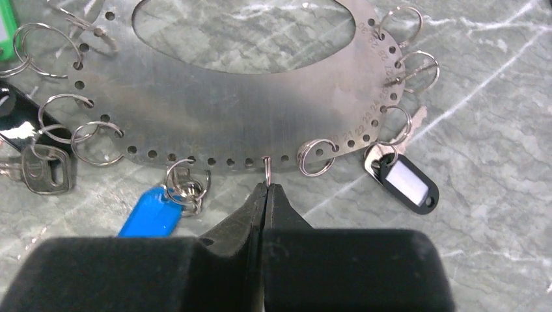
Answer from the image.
Tell me the x, y and z of the black-tagged key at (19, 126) as seen from the camera, in centimeters, with x right, y down, z forward.
Answer:
(-12.3, -1.3, 13.1)
